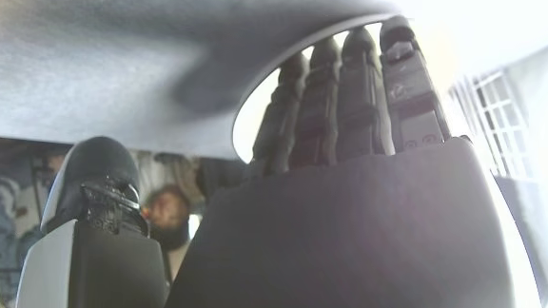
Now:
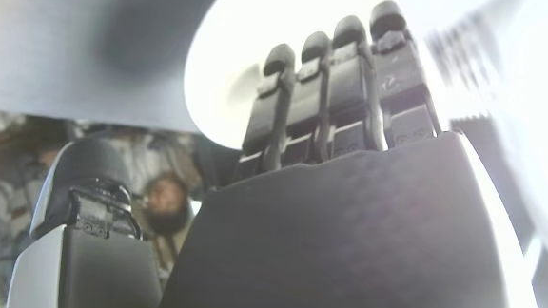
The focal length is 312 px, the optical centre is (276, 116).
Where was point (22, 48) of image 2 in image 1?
[88, 94]
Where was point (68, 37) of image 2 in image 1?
[134, 87]
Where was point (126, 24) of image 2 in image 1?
[191, 78]
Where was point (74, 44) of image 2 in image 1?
[137, 92]
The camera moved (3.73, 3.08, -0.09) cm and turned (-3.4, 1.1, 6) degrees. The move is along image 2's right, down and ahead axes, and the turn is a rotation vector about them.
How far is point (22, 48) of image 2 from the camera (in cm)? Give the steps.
In image 1: (88, 94)
Lens distortion: small
With the camera's turn undone = (88, 94) rotated by (3.4, -1.1, -6) degrees = (77, 95)
Shift in x = 77 - 22 = 55 px
Pixels from centre = 77 - 276 = -199 px
Depth = (focal length * move right - pixels from centre * move ahead) / shift = (312 * 3.73 - (-199) * (-0.09)) / 55 = (1163.76 - 17.91) / 55 = 1145.85 / 55 = 20.8 cm
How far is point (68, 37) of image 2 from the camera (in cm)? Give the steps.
In image 1: (134, 87)
Lens distortion: small
With the camera's turn undone = (134, 87) rotated by (3.4, -1.1, -6) degrees = (123, 83)
Shift in x = 123 - 68 = 55 px
Pixels from centre = 123 - 276 = -153 px
Depth = (focal length * move right - pixels from centre * move ahead) / shift = (312 * 3.73 - (-153) * (-0.09)) / 55 = (1163.76 - 13.77) / 55 = 1149.99 / 55 = 20.9 cm
